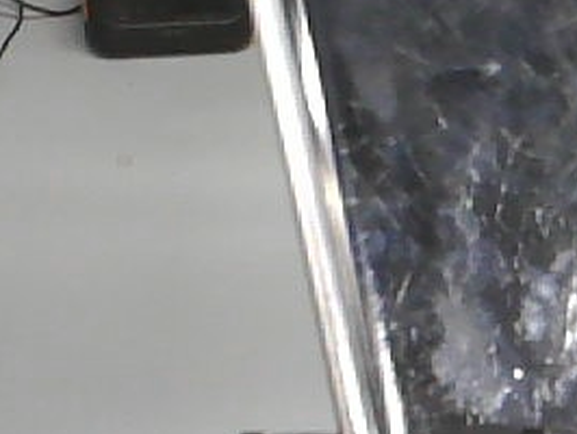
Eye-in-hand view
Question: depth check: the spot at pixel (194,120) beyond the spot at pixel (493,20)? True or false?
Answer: true

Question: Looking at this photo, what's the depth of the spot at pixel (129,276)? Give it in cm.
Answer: In this image, the depth of the spot at pixel (129,276) is roughly 173.6 cm.

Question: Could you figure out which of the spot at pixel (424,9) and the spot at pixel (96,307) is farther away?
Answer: Comparing how far the spot at pixel (424,9) and the spot at pixel (96,307) are from the camera, the farther is the spot at pixel (96,307).

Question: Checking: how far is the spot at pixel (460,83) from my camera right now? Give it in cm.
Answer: The scene depth at the spot at pixel (460,83) is 16.6 cm.

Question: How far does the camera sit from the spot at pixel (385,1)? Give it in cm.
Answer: The spot at pixel (385,1) is at a depth of 17.2 cm.

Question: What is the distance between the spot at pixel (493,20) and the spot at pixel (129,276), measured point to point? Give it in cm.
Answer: A straight line from the spot at pixel (493,20) to the spot at pixel (129,276) would be 159.6 cm long.

